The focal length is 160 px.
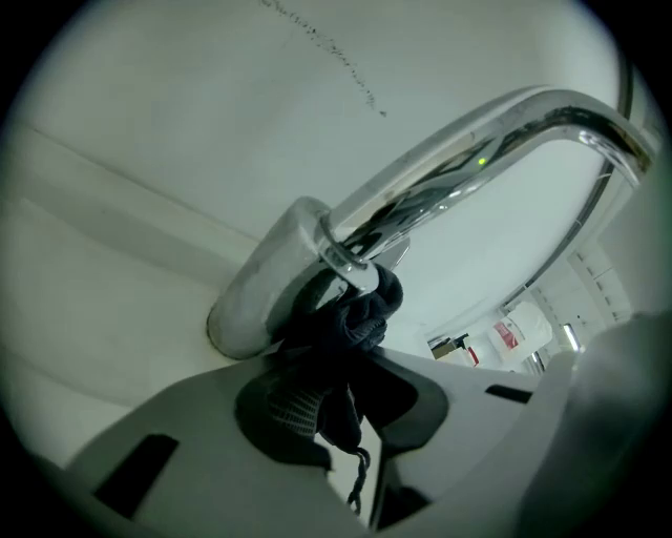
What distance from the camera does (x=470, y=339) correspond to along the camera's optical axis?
27.50 inches

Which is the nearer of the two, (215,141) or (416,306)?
(215,141)

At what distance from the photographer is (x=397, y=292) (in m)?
0.10

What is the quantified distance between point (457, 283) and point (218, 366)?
18.01 inches

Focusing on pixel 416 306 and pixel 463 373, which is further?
pixel 416 306

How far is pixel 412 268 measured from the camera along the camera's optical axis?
21.7 centimetres

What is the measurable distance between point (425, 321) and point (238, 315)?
59.5 cm

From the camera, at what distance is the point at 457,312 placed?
0.70 meters

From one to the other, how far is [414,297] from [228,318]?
32.2 cm

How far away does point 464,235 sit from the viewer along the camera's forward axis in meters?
0.20

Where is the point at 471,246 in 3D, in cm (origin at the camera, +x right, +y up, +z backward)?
(23.8, 3.9, -22.5)

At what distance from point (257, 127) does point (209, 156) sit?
50mm

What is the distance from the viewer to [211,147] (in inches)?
3.79

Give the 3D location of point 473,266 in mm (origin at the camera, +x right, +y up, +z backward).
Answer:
(312, 5, -293)

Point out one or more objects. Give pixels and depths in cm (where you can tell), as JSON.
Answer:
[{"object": "faucet", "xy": [483, 158]}, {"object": "dark cloth", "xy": [357, 316], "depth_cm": 8.9}]

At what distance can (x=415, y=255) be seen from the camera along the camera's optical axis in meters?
0.20

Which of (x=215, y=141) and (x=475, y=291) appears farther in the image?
(x=475, y=291)

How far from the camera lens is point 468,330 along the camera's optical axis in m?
1.76
